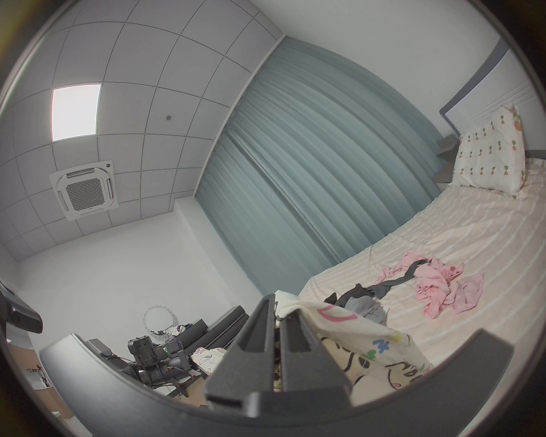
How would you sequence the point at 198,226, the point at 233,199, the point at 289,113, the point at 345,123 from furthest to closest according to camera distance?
the point at 198,226 → the point at 233,199 → the point at 289,113 → the point at 345,123

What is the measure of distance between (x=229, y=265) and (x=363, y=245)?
2.183 meters

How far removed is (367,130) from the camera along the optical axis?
1.137m

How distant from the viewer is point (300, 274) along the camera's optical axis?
1987 mm

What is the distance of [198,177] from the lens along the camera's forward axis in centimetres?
269.2

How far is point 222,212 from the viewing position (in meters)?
2.590

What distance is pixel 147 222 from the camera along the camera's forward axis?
2.395m

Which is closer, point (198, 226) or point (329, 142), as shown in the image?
point (329, 142)

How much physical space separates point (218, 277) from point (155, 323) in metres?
1.291

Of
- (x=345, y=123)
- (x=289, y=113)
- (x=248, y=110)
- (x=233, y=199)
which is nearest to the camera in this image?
(x=345, y=123)

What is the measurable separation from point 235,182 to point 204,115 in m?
1.110

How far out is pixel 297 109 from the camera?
1438 mm

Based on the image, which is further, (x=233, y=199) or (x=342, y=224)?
(x=233, y=199)

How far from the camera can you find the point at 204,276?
2.504m

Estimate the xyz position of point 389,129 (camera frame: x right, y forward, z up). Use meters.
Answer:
(1.097, 1.023, 0.837)

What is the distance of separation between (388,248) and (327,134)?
1.220 m

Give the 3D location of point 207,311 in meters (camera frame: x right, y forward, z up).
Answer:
(-1.122, 2.153, -1.584)

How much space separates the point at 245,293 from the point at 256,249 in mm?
846

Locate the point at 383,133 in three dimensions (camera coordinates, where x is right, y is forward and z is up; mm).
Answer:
(1045, 1065, 810)

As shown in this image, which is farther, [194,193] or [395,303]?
[194,193]

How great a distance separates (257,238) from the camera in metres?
2.259

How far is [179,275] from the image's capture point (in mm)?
2242

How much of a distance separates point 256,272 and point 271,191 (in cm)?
144.1
